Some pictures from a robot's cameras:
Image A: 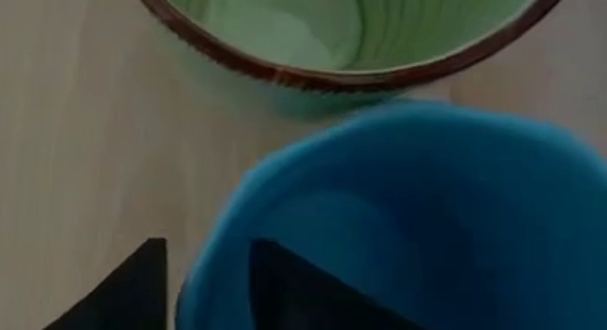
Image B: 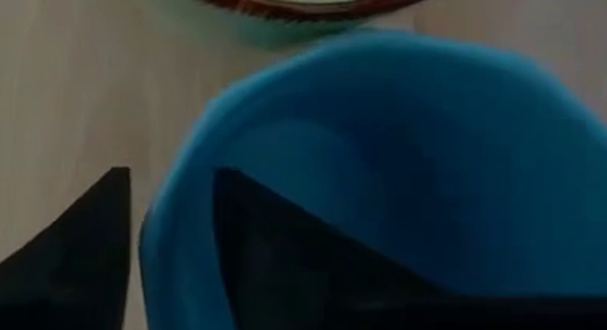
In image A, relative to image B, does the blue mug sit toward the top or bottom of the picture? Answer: bottom
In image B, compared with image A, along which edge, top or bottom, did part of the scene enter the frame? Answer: bottom
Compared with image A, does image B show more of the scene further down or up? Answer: down
